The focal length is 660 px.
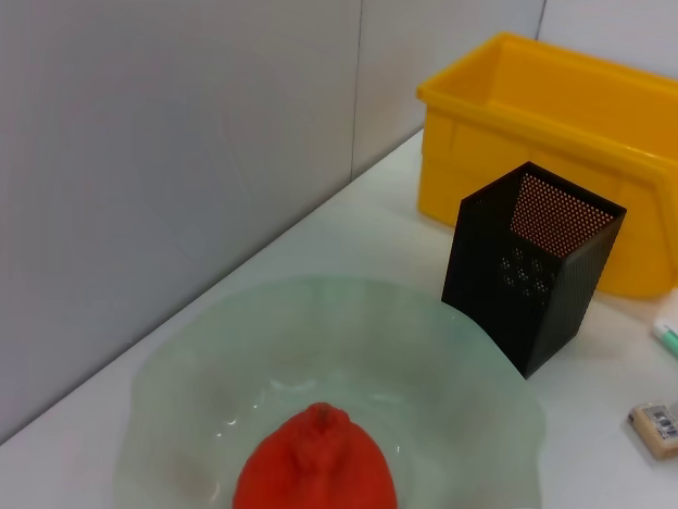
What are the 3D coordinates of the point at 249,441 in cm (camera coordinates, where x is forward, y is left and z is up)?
(39.0, 5.3, -11.0)

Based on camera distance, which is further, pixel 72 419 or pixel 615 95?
pixel 615 95

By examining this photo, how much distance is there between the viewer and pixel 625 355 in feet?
1.496

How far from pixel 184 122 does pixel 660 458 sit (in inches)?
13.61

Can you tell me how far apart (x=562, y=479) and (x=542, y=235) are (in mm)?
157

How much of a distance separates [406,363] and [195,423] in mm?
133

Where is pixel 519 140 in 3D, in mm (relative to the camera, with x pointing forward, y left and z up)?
(466, -126, 79)

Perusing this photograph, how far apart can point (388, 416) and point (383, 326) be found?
0.179 ft

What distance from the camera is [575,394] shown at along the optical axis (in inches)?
16.87

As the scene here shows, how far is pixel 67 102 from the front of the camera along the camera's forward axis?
336mm

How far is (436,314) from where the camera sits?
40.8cm

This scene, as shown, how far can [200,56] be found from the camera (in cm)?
39.8

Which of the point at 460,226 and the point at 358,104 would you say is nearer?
the point at 460,226

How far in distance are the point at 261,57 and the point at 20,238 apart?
195mm

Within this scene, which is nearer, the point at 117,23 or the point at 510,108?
the point at 117,23

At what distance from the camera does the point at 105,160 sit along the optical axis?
36.9 centimetres

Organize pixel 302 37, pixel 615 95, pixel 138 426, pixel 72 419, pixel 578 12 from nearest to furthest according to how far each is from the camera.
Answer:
pixel 138 426 → pixel 72 419 → pixel 302 37 → pixel 615 95 → pixel 578 12

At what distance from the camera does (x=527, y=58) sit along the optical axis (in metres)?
0.564

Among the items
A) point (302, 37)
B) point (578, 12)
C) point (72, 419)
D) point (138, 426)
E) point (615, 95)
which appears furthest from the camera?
point (578, 12)

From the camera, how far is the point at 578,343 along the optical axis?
463 millimetres

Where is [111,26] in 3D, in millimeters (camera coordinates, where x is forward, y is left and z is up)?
(339, 116, 116)

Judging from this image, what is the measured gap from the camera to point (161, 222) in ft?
1.397

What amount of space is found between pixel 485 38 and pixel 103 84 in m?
0.495
